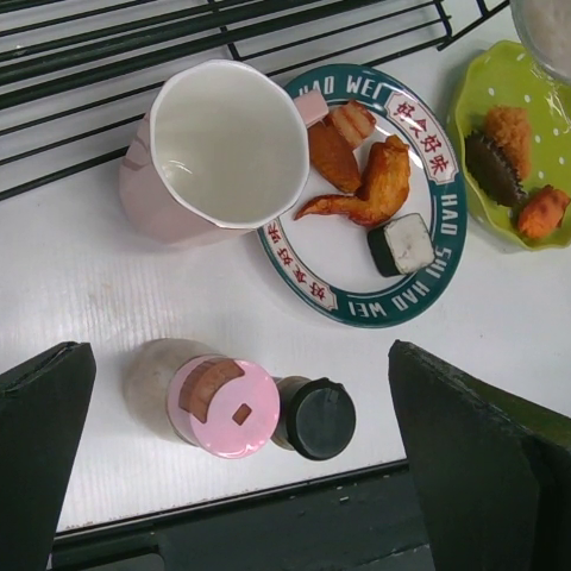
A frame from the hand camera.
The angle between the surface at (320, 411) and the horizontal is 2°.
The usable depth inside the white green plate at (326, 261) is 17mm.
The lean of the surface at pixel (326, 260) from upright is 86°.
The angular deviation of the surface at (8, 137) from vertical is 88°.
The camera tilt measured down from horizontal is 61°.
